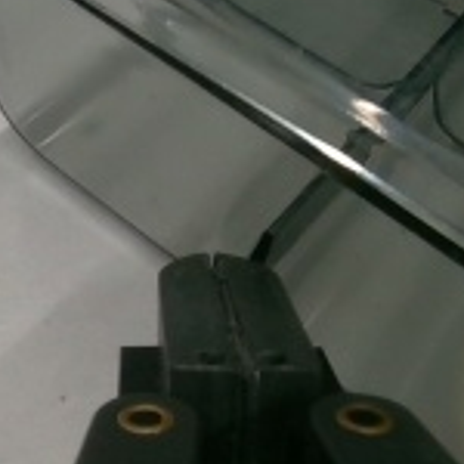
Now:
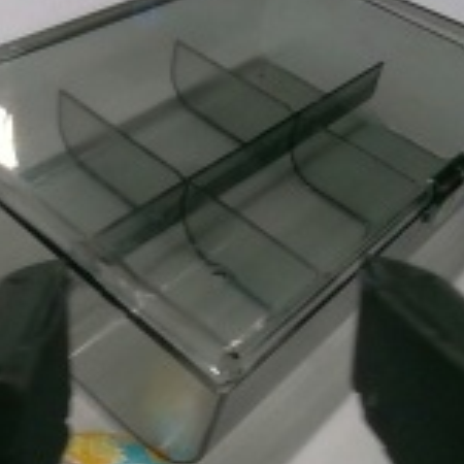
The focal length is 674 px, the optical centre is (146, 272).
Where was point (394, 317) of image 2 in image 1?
on the gripper
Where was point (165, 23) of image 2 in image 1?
out of view
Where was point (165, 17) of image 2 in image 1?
out of view
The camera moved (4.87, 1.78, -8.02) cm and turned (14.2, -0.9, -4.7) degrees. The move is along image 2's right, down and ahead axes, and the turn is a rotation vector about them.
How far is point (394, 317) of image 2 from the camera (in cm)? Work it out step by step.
In image 1: it moves with the camera, so can't triangulate
Depth ~ 8.2 cm
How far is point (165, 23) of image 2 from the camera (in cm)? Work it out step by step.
In image 1: out of view, so can't triangulate
Depth ~ 24.9 cm
